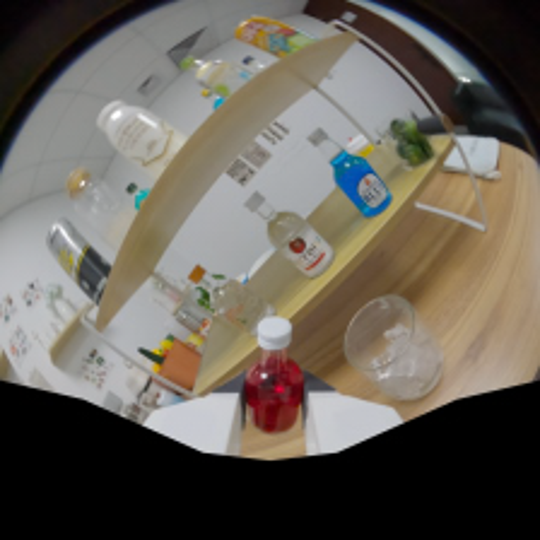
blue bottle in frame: 1.
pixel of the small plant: x=413, y=143
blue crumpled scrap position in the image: Blue crumpled scrap not visible.
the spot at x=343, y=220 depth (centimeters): 23.5
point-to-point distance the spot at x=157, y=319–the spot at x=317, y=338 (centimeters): 119.7
